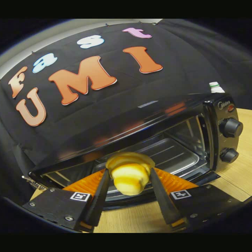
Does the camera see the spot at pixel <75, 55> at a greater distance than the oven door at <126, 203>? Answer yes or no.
Yes.

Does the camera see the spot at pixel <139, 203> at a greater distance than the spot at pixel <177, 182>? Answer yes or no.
Yes.

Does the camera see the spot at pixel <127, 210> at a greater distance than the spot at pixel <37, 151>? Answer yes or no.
No.

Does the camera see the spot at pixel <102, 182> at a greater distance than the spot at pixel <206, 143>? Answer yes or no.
No.

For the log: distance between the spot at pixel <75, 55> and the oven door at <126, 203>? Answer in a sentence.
It comes to 78.9 cm.

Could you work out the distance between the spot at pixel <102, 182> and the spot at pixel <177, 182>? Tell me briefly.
8.1 cm or so.

